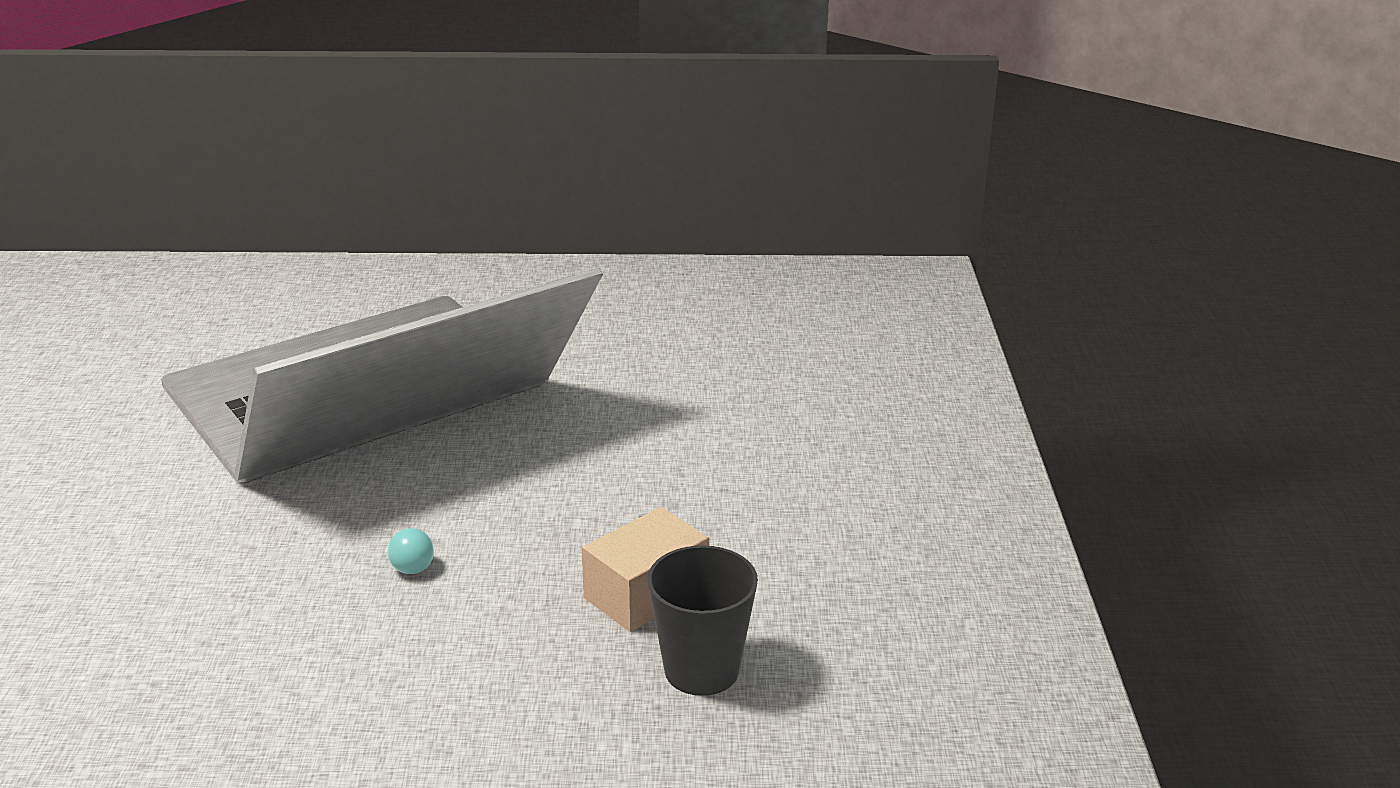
Quick one: depth of the cup seen at [702, 636]? No need to be exact.

The z-distance from the camera to the cup seen at [702, 636] is 113 centimeters.

Which would the camera see as farther away: the spot at [605, 288] or the laptop seen at [376, 375]?

Comparing the laptop seen at [376, 375] and the spot at [605, 288], the more distant object is the spot at [605, 288].

Check which of the spot at [449, 383] and the spot at [407, 681] is farther from the camera.

As for the spot at [449, 383] and the spot at [407, 681], the farther away is the spot at [449, 383].

How much more distant than the box seen at [630, 563] is the spot at [1027, 23]? No need to be exact.

With the box seen at [630, 563] set to zero depth, the spot at [1027, 23] sits at 308 centimeters.

How far back from the lens is the ball seen at [410, 551]? No need to be exact.

Looking through the camera, the ball seen at [410, 551] is about 128 centimeters away.

distance from camera to the spot at [330, 426]? No need to be exact.

The depth of the spot at [330, 426] is 141 centimeters.

Need to know the nearer one: the spot at [233, 379] or the spot at [868, 175].

Of the two, the spot at [233, 379] and the spot at [868, 175], the one nearest the camera is the spot at [233, 379].

